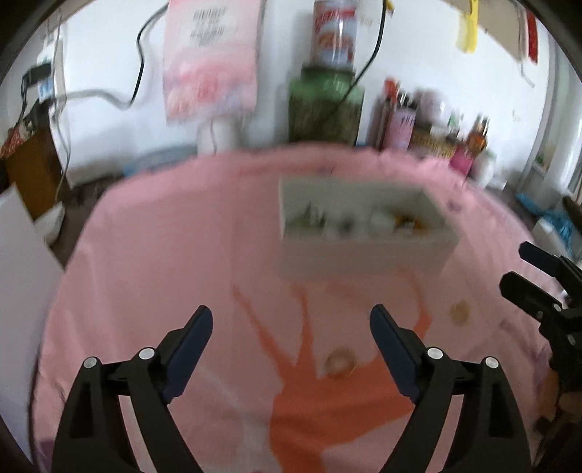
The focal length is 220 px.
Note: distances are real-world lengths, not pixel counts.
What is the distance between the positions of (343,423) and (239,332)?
0.100 meters

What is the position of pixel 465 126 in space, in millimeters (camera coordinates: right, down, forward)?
(410, -286, 351)

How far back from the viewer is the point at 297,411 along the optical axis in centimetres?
11.6

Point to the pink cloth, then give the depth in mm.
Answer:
(164, 255), 202 mm

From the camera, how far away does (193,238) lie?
0.220 meters

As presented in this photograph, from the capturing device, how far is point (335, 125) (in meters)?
0.296

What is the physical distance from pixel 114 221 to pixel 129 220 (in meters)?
0.025

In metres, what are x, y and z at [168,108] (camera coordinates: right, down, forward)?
(-0.162, -0.183, 0.220)

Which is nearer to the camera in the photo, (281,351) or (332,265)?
(281,351)

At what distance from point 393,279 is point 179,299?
196mm

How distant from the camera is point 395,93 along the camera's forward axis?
1.054ft

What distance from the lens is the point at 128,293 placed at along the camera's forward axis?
6.53 inches

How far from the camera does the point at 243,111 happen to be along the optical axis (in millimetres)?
250

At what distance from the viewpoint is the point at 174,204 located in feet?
0.848

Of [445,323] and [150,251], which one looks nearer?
[445,323]

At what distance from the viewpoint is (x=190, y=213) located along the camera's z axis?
0.249m

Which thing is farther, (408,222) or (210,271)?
(408,222)

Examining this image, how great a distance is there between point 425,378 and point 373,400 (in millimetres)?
87
